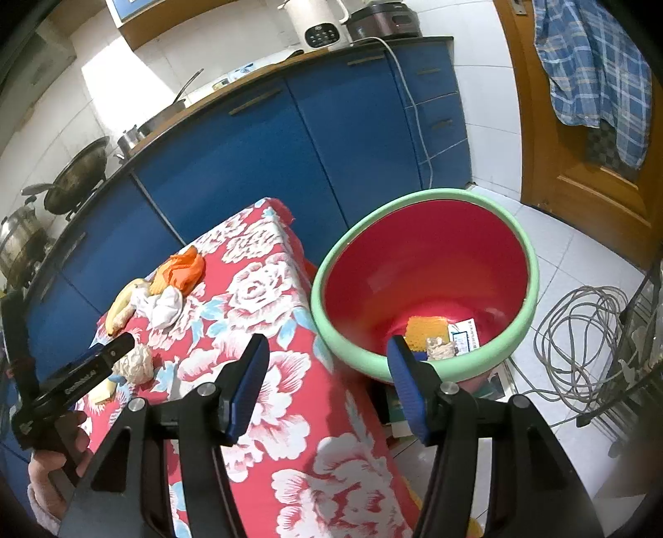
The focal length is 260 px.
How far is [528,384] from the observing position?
0.487 meters

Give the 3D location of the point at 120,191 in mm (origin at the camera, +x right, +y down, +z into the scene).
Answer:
(-534, -212, 460)

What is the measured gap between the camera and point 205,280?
0.347m

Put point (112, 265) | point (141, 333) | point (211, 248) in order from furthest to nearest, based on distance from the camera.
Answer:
point (112, 265)
point (211, 248)
point (141, 333)

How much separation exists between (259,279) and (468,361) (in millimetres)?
239

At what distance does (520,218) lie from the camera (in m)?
0.871

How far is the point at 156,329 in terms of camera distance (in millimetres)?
314

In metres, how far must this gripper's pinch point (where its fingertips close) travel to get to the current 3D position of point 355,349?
0.075

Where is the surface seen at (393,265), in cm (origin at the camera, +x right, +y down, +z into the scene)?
(9.7, -1.4, 37.9)

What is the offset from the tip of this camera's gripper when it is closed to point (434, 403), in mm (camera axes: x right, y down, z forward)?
(32, 5, -60)

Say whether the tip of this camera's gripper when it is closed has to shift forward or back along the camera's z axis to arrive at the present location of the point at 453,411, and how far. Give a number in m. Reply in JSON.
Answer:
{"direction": "back", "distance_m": 0.067}

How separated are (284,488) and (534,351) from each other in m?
0.750

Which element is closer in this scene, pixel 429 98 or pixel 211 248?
pixel 211 248

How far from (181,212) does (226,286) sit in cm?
41.1

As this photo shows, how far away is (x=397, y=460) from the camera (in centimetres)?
50.3

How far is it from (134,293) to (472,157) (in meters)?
1.394

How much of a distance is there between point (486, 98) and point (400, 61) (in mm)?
427

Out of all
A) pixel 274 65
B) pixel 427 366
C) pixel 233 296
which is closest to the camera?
pixel 427 366

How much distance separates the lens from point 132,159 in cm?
42.7

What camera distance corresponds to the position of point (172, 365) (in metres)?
0.247

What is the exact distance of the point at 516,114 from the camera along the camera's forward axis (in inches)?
26.09

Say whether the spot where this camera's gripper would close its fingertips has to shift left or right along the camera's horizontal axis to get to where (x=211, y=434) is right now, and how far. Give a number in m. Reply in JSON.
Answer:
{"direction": "left", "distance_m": 0.035}

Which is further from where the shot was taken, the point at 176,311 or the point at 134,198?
the point at 134,198

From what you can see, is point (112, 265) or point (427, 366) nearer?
point (427, 366)

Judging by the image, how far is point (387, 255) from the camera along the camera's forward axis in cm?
36.6

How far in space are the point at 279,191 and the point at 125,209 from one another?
0.444 meters

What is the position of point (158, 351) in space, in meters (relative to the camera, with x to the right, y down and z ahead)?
(-0.233, 0.104, 0.277)
